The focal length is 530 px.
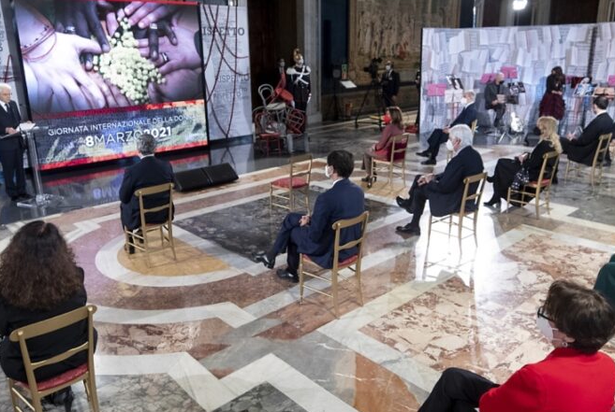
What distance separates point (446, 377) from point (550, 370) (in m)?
0.59

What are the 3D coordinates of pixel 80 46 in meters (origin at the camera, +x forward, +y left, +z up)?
(8.20, 3.52, 2.47)

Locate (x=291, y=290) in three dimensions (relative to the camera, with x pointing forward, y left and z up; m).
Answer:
(4.34, 0.13, -0.70)

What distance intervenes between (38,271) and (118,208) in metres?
4.27

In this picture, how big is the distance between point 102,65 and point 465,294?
689cm

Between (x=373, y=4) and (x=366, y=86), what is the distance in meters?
2.16

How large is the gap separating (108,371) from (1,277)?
1.08m

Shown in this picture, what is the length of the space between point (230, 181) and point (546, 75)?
7.03 meters

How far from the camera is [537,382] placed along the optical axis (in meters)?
1.69

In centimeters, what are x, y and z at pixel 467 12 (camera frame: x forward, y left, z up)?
(1772, -513, 622)

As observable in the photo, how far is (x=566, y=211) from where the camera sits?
634 cm

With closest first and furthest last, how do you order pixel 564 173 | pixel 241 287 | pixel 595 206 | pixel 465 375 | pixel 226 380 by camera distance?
pixel 465 375 → pixel 226 380 → pixel 241 287 → pixel 595 206 → pixel 564 173

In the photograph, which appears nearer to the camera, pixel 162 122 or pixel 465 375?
pixel 465 375

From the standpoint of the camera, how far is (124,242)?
5343mm

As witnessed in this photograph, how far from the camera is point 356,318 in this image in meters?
3.86

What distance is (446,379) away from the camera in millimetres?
2226

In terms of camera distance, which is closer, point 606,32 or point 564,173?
point 564,173

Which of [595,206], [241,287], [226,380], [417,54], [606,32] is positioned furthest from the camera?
[417,54]

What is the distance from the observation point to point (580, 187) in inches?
291

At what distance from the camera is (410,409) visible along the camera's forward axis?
288 centimetres

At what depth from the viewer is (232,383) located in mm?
3099

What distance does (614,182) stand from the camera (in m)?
7.60
